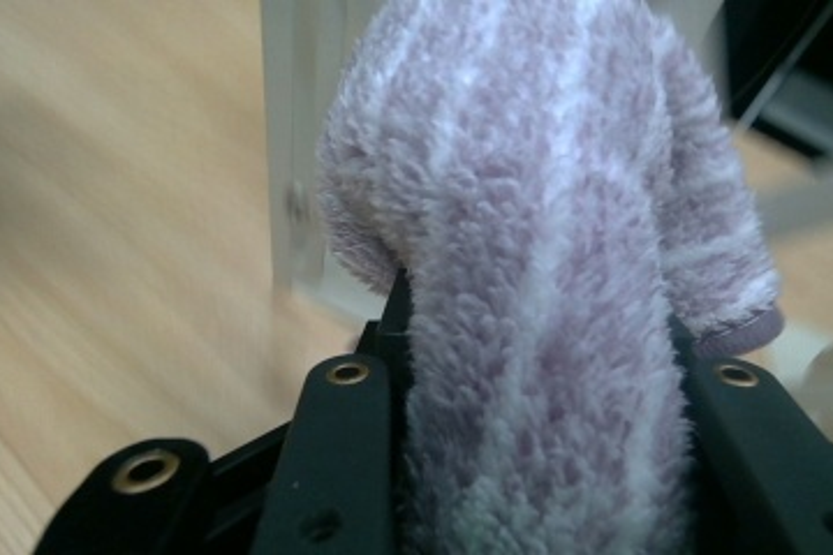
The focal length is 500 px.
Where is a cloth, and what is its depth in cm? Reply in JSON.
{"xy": [537, 232], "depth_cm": 6.9}
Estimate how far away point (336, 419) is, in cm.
6.3
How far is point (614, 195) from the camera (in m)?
0.073
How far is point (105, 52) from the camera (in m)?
0.246
